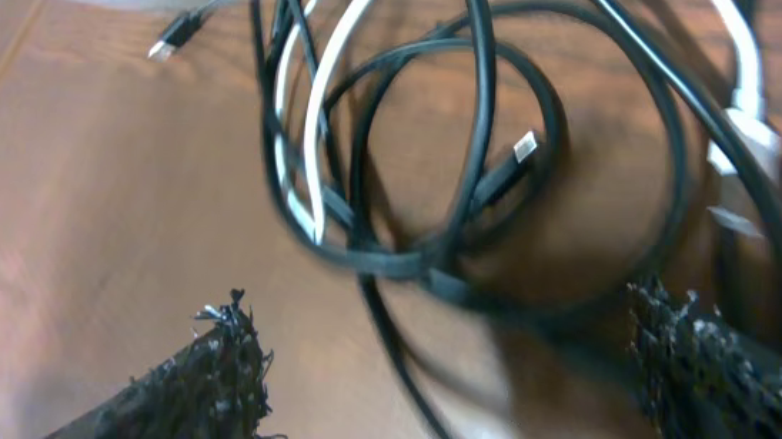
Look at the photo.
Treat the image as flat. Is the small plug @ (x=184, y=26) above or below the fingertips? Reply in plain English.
In the image, the small plug @ (x=184, y=26) is above the fingertips.
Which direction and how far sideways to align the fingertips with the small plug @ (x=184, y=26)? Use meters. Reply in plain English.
The lateral offset of the small plug @ (x=184, y=26) from the gripper fingertips is 0.174 m to the left.
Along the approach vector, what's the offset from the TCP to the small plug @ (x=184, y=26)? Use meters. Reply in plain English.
The axial distance from the jaws to the small plug @ (x=184, y=26) is 0.262 m.
